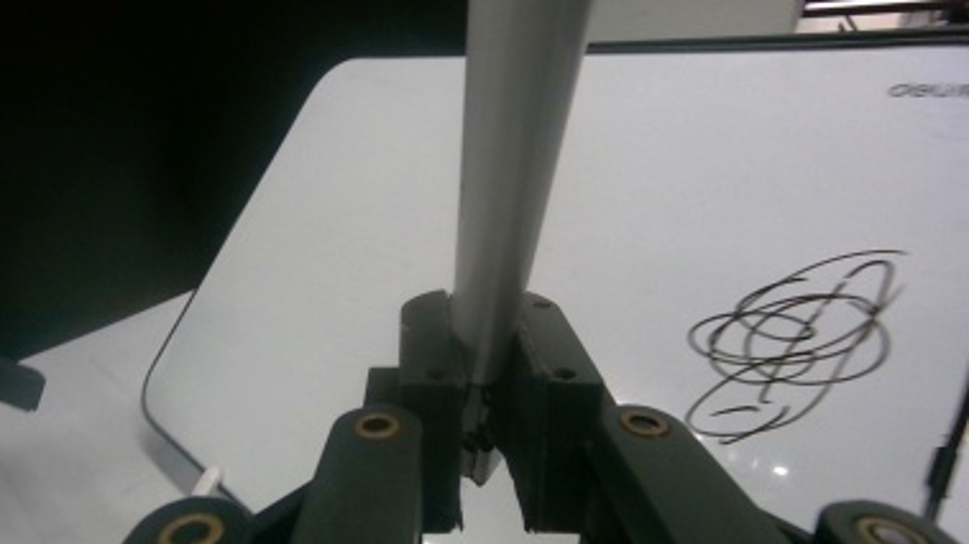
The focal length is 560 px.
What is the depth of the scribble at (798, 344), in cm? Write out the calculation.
True size ≈ 4.3 cm
Opposite edges: (770, 285), (823, 396)
Size in pixels = √((823 − 770)² + (396 − 285)²) = 123 px
Distance = focal length × true size / size in pixels = 560 × 4.3 / 123 = 19.6 cm
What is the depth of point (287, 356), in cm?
32.4
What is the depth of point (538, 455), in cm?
7.8
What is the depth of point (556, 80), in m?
0.060
